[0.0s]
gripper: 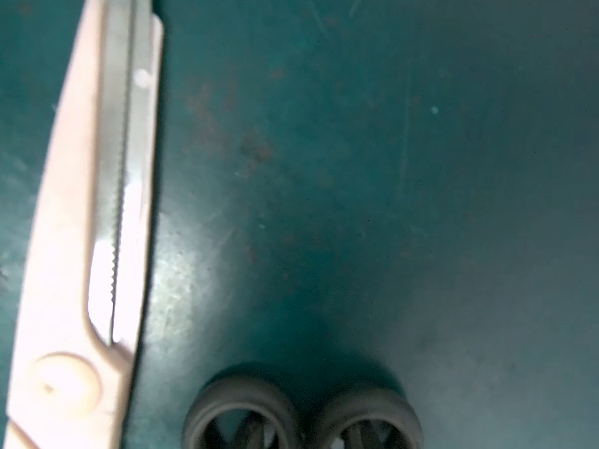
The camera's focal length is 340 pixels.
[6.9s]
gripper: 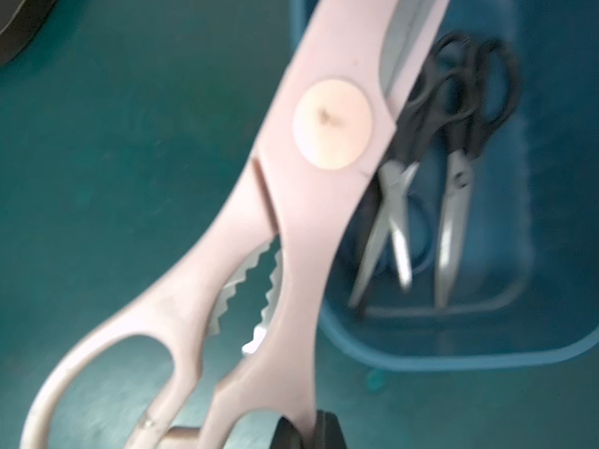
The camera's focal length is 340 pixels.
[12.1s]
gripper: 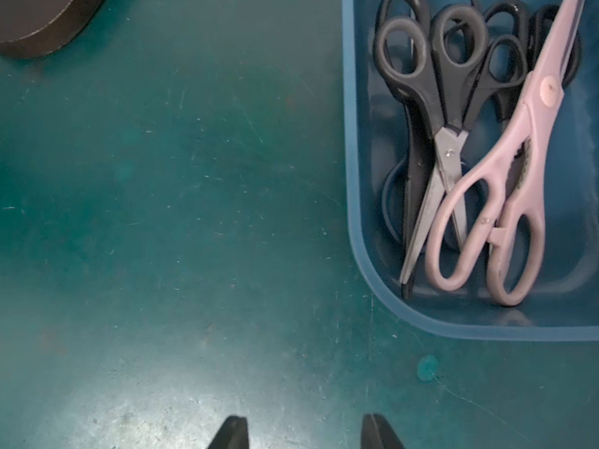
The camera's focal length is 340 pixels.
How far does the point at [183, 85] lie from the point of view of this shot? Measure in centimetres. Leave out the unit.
25.4

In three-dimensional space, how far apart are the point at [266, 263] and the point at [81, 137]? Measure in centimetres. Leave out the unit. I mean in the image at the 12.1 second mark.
16.6

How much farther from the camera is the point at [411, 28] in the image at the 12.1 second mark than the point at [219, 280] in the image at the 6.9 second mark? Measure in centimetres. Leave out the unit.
12.4

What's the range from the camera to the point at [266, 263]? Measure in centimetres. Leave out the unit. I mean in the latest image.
22.5

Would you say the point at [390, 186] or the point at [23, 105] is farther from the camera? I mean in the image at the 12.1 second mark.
point at [23, 105]

